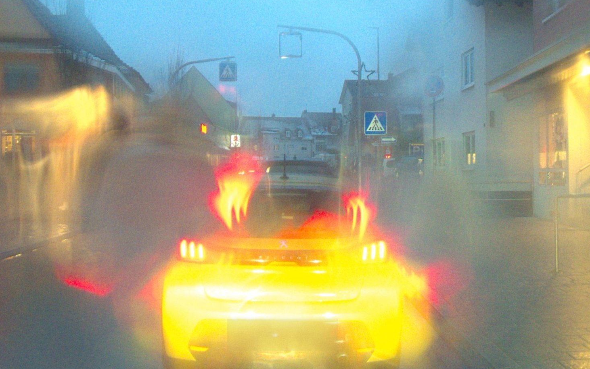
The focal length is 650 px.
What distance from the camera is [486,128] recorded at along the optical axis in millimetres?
21355

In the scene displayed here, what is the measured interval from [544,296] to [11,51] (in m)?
32.2

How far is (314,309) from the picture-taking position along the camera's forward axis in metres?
4.20

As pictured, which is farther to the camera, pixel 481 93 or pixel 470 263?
pixel 481 93

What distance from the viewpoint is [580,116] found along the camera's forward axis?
13.9m

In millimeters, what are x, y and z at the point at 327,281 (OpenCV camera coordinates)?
(209, 603, 4260)

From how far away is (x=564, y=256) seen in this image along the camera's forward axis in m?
8.60

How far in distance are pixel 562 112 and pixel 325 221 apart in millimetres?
12512

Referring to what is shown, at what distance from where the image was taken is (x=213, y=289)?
4286mm

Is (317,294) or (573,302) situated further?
(573,302)

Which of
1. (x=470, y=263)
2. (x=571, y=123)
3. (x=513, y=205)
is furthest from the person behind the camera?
(x=513, y=205)

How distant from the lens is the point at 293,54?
22.1 m

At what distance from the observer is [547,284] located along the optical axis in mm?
7851

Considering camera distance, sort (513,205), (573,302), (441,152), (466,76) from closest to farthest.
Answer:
(573,302) → (513,205) → (466,76) → (441,152)

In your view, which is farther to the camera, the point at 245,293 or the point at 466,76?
the point at 466,76

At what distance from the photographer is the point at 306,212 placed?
4.60 m

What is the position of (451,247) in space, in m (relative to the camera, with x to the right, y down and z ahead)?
(2.77, 1.06, 11.55)

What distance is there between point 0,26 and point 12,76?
461cm

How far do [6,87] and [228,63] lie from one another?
16557 mm

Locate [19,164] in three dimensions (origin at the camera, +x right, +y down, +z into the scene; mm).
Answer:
(-14437, -1002, 34287)

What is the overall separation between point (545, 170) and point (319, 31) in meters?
9.19

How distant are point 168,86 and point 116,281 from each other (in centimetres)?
2082

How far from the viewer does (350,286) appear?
430cm
